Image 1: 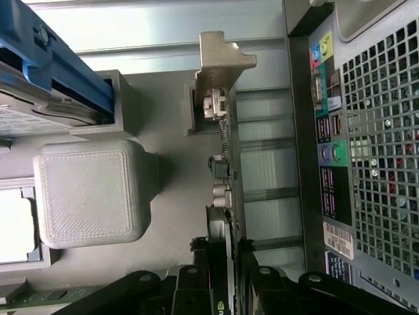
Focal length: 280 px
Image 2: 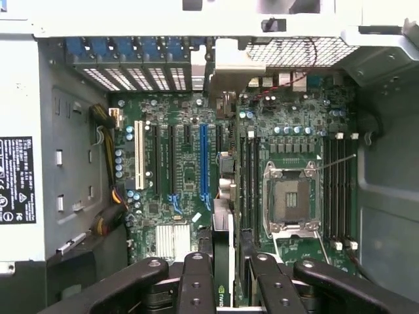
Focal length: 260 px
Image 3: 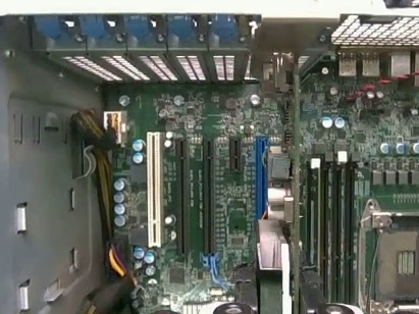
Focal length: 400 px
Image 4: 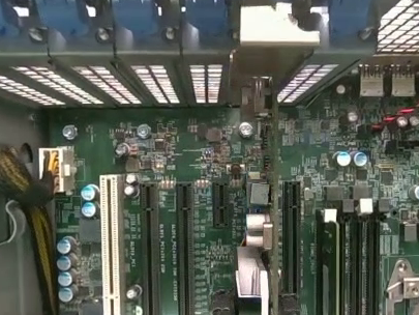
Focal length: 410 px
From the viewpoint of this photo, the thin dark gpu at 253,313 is 13 centimeters away.
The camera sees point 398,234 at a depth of 23 centimeters.
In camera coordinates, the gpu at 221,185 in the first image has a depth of 15 centimeters.
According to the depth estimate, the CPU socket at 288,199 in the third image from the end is 34 centimeters from the camera.
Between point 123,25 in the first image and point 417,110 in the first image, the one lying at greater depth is point 123,25 in the first image.
